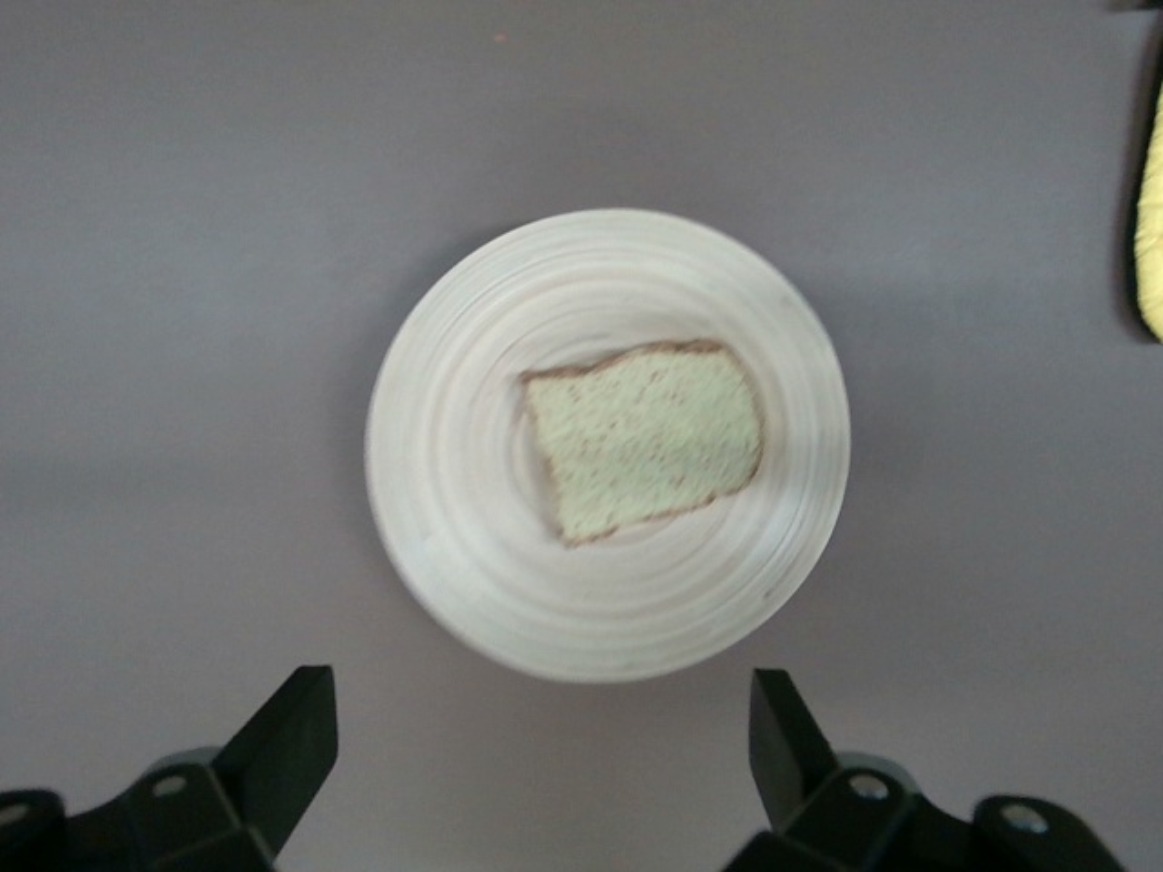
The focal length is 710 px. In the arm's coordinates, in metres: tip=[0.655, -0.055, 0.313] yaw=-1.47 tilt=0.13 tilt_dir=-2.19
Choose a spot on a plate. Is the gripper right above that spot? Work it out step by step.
Plate: at (578, 286)
Where the gripper would land: (527, 459)
Gap right in the image ≈ 0.035 m
Gap up in the image ≈ 0.111 m
Image right, in the arm's axes = (cos(yaw), sin(yaw)) = (cos(-1.47), sin(-1.47)) = (0.101, -0.995)
Image up, in the arm's axes = (-sin(yaw), cos(yaw)) = (0.995, 0.101)
Move = gap right * image right + gap up * image up = 0.035 * (0.101, -0.995) + 0.111 * (0.995, 0.101) = (0.114, -0.024) m
Goal = tip + move = (0.655, -0.055) + (0.114, -0.024) = (0.769, -0.079) m
Distance to move = sqrt(0.114^2 + (-0.024)^2) = 0.116 m
Lined up (within 0.02 m)? 0.116 >= 0.02, so no
